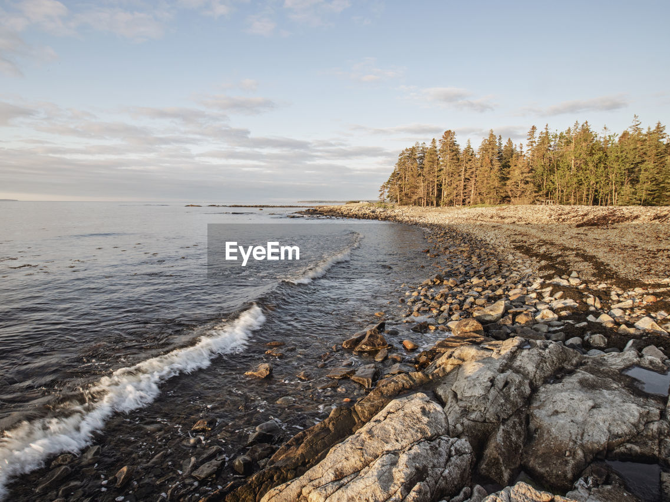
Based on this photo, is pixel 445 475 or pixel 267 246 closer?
pixel 445 475

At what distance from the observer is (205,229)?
59.5 meters

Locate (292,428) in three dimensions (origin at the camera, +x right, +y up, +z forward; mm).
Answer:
(-924, -3807, 6813)

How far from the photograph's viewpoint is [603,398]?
5.93m

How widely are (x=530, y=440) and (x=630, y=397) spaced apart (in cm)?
200

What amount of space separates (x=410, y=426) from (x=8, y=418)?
841 centimetres

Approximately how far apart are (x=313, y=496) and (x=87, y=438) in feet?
17.5

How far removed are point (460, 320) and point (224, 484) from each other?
9.84 m

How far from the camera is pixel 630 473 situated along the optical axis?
4875 mm

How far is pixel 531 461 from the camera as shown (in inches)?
206

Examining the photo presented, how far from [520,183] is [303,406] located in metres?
85.8

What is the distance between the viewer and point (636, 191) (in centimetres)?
6253

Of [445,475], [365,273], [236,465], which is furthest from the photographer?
[365,273]

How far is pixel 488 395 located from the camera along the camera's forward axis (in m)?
6.11

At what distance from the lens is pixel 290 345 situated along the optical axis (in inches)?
442

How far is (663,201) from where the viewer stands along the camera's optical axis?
5955cm

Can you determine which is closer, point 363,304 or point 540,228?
point 363,304

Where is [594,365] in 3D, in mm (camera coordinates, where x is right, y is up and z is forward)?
(5610, -2484, 7227)

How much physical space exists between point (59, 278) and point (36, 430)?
16.7 m

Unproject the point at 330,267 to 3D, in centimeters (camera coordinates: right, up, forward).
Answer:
(-44, -133, 2551)

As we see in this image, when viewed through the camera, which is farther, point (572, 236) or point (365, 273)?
point (572, 236)

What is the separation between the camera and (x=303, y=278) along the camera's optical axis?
2097 centimetres

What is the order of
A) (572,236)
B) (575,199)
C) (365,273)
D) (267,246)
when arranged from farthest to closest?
(575,199) > (267,246) > (572,236) > (365,273)
